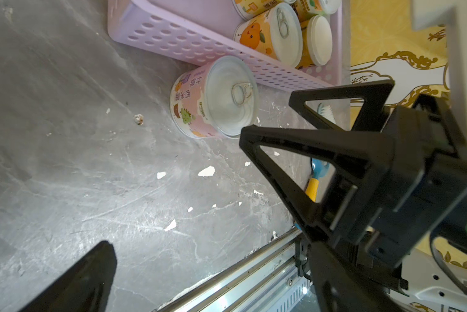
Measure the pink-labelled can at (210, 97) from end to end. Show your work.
True size ≈ 9.4 cm
Opposite edges: (170, 97), (257, 97)
Apparent size = 257 - 170 = 87 px
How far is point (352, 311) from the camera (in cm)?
6.8
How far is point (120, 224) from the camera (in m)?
0.194
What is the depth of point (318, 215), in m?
0.112
